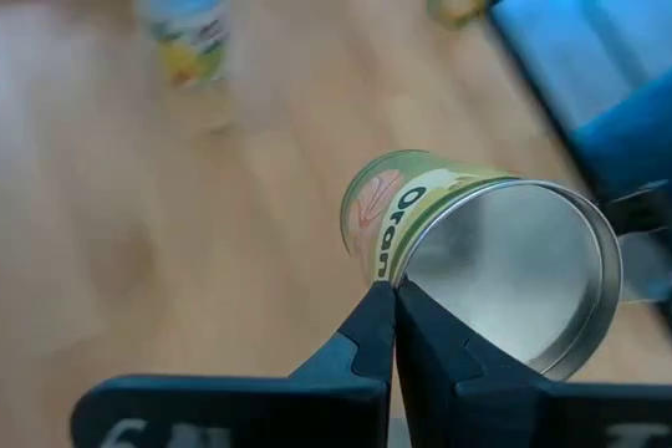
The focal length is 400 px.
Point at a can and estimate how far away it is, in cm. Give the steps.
Location: (500, 240)
Endpoints: (355, 175), (614, 312)
Size in pixels = sqrt((614 - 355)**2 + (312 - 175)**2) = 293 px
Actual size ~ 10.4 cm
Distance from the camera = focal length * actual size / size in pixels = 400 * 10.4 / 293 = 14.2 cm
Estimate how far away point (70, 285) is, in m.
0.276
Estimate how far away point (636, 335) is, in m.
0.404
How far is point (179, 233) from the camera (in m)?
0.307
